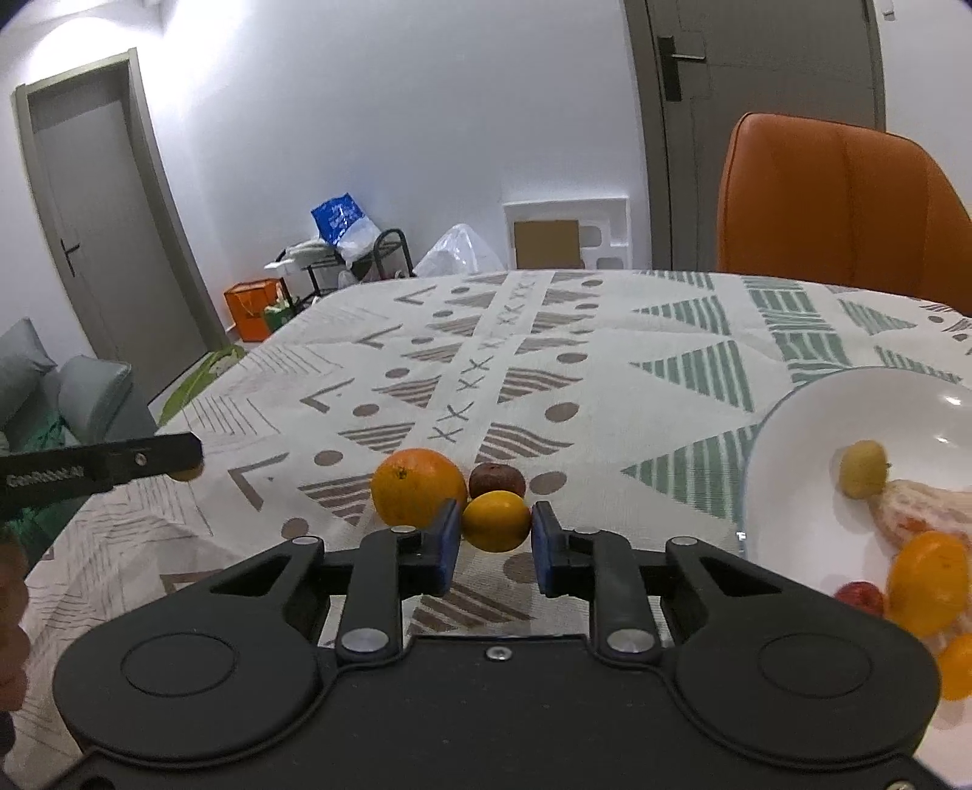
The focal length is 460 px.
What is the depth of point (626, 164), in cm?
136.6
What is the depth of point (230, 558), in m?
0.20
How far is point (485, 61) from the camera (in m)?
1.27
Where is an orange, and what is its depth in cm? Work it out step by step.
Pixel: (413, 481)
Endpoints: (375, 508), (456, 466)
Span in pixels = √((456 - 375)² + (508 - 466)²) = 91 px
Actual span ≈ 4.1 cm
Distance from the camera = focal length × actual span / span in pixels = 460 × 4.1 / 91 = 20.7 cm
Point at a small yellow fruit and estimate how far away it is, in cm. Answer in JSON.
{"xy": [497, 516], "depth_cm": 12.8}
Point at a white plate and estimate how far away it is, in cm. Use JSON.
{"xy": [808, 533], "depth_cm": 15.0}
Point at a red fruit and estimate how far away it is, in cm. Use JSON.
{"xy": [862, 596], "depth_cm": 10.7}
